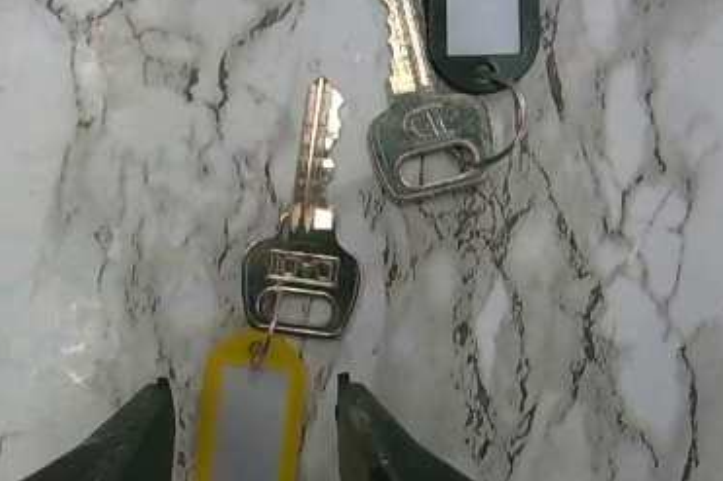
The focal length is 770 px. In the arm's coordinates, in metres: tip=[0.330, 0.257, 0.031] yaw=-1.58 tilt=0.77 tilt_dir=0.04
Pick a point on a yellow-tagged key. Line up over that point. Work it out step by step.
Yellow-tagged key: at (250, 427)
Where the gripper would land: (259, 383)
Offset right in the picture ≈ -0.002 m
Offset up in the picture ≈ -0.010 m
Picture right, in the arm's axes = (cos(yaw), sin(yaw)) = (cos(-1.58), sin(-1.58)) = (-0.009, -1.000)
Picture up, in the arm's axes = (-sin(yaw), cos(yaw)) = (1.000, -0.009)
Move = offset right × picture right + offset up × picture up = -0.002 × (-0.009, -1.000) + (-0.010) × (1.000, -0.009) = (-0.010, 0.002) m
Target = tip + move = (0.330, 0.257) + (-0.010, 0.002) = (0.320, 0.259) m
Distance to move = √((-0.010)² + 0.002²) = 0.010 m
Already lined up (within 0.02 m)? 0.010 < 0.02, so yes
